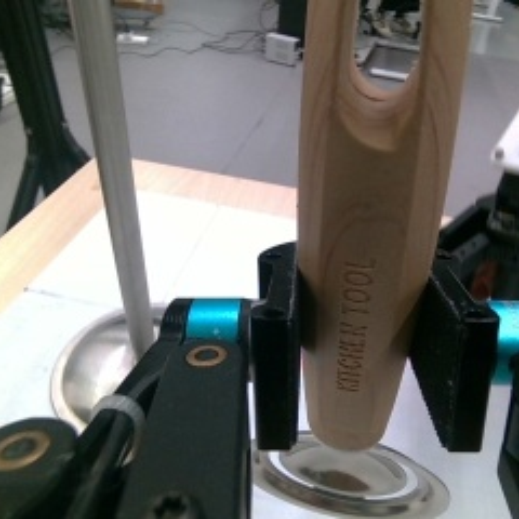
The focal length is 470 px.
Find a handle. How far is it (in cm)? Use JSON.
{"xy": [377, 135], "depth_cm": 7.3}
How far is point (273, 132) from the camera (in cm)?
211.4
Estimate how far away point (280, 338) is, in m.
0.080
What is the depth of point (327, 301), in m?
0.090
